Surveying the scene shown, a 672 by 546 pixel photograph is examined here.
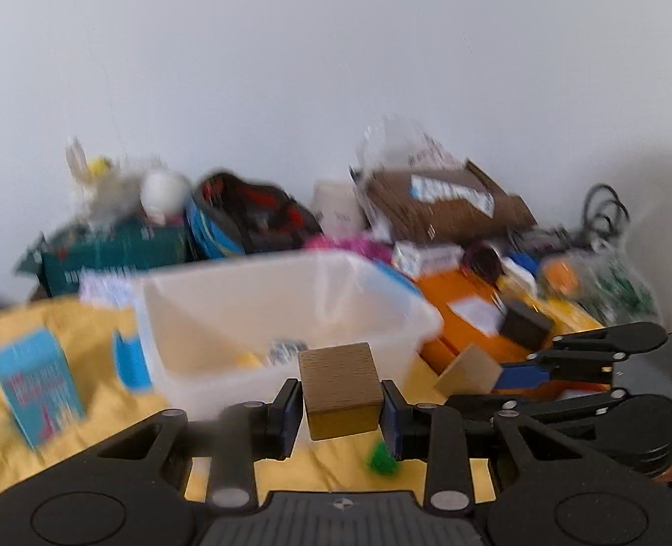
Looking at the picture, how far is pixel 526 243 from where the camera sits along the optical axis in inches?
21.93

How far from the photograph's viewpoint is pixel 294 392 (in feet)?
0.392

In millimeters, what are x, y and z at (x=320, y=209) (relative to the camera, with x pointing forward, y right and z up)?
(724, -31, 126)

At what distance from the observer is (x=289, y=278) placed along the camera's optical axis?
1.397ft

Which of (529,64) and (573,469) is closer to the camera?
(573,469)

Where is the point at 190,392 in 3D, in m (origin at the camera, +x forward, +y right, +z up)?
(0.221, -0.097, -0.077)

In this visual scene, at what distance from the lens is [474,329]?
423mm

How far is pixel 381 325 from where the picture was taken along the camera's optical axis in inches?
15.76

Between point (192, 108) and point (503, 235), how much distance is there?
0.604 meters

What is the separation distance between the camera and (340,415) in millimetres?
117

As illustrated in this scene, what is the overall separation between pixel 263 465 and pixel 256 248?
1.214ft

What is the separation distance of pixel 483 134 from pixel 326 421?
0.815 metres

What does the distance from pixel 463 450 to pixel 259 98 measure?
70.0 cm

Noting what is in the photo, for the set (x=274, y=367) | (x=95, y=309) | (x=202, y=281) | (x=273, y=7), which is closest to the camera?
(x=274, y=367)

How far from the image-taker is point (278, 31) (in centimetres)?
57.9

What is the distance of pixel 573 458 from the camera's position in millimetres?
65

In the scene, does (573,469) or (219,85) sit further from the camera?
(219,85)

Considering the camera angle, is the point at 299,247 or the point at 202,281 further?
the point at 299,247

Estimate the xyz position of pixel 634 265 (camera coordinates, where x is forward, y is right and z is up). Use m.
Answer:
(0.398, 0.422, 0.020)

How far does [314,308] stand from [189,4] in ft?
1.939

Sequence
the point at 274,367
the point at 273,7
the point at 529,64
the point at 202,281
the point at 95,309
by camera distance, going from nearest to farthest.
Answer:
the point at 274,367 < the point at 202,281 < the point at 95,309 < the point at 273,7 < the point at 529,64

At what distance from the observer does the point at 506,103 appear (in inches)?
27.54

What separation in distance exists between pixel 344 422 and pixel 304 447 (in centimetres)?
24.7
